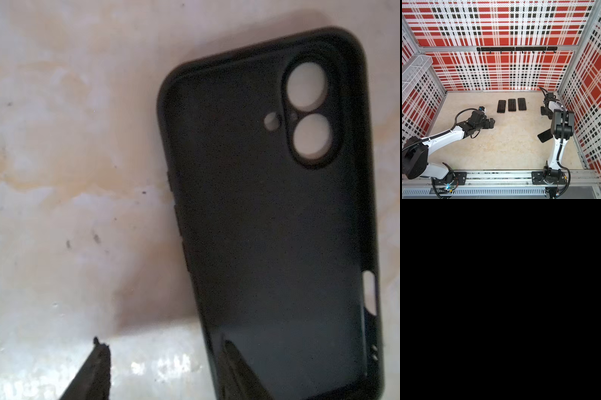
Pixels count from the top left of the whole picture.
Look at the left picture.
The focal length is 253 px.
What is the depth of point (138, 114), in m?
0.095
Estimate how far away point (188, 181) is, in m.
0.098
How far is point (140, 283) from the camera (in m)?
0.105
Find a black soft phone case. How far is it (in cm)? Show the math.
Location: (273, 233)
Edges: (186, 263), (377, 228)
Apparent size = √((377 - 186)² + (263 - 228)²) = 194 px
Actual size ≈ 8.1 cm
Depth = focal length · actual size / apparent size = 253 · 8.1 / 194 = 10.6 cm
